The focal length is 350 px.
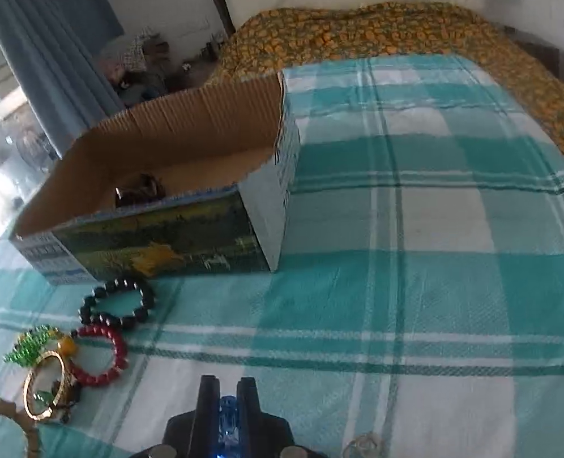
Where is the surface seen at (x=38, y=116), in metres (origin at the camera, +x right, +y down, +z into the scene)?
(-1.251, -0.675, 1.470)

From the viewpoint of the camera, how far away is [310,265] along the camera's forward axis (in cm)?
26.6

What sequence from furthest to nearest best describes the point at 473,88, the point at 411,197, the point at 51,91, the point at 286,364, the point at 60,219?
the point at 51,91
the point at 473,88
the point at 60,219
the point at 411,197
the point at 286,364

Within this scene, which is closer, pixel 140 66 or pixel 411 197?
pixel 411 197

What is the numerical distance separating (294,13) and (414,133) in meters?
1.841

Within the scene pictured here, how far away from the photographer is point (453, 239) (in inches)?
9.93

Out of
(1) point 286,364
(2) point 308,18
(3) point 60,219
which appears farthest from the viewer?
(2) point 308,18

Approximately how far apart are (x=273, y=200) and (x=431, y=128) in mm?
245

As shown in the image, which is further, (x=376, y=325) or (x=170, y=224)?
(x=170, y=224)

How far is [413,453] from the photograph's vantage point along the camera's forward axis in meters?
0.150

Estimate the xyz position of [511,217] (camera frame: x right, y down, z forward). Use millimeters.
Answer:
(197, -19, 252)

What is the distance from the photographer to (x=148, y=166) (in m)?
0.448

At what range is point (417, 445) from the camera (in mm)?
153

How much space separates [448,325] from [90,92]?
6.675ft

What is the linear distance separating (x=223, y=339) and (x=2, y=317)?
0.319 metres

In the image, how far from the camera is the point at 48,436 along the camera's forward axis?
0.636 feet

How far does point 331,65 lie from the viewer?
24.16 inches

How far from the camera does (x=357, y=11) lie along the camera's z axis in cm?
174.6

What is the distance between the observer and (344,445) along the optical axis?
0.163 meters

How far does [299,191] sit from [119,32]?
2.702 metres

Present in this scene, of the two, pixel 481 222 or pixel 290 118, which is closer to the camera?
pixel 481 222

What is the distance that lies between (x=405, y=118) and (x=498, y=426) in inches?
13.95

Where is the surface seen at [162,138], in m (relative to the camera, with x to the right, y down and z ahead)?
(-0.146, -0.119, 0.415)
